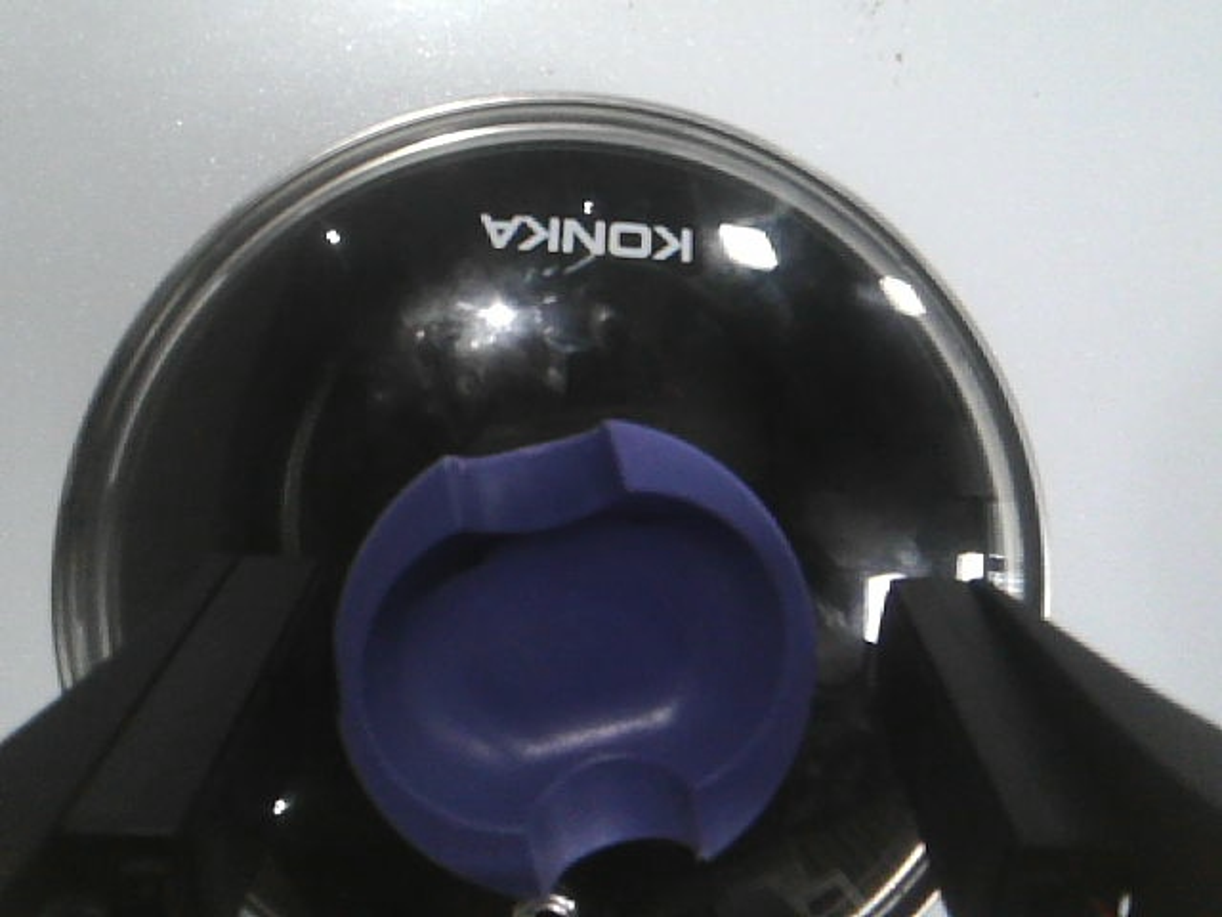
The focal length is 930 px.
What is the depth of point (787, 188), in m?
0.165
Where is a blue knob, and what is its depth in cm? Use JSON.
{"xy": [575, 669], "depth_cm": 12.0}
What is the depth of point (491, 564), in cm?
11.9
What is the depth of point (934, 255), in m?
0.259
